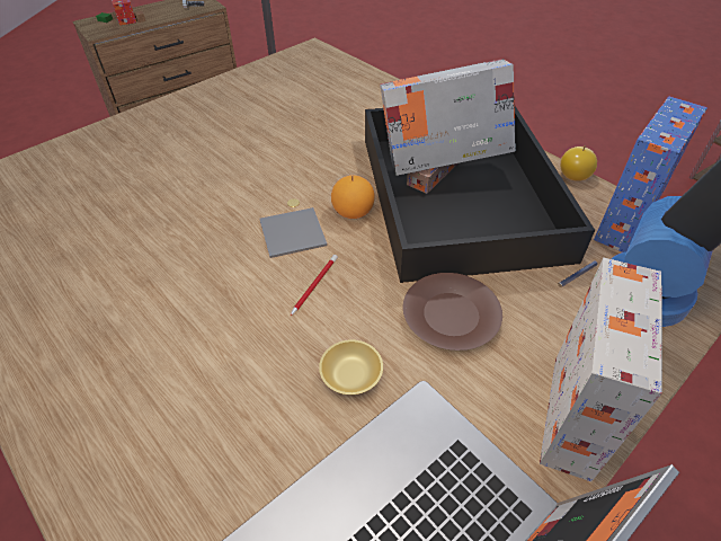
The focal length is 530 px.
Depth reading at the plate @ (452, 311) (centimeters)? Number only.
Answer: 79.4
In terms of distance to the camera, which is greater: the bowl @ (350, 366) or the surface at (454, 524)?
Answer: bowl @ (350, 366)
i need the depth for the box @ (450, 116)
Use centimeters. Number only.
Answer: 91.0
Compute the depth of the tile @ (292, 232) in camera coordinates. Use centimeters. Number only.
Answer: 91.3
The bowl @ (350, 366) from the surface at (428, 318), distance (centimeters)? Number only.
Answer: 14.2
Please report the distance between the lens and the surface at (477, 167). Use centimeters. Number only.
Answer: 104.2
